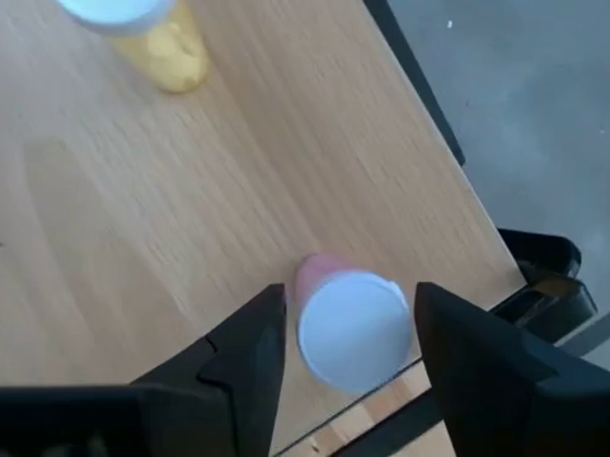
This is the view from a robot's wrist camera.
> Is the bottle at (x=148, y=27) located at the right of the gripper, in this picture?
nope
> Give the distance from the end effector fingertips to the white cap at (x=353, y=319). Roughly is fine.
approximately 2 centimetres
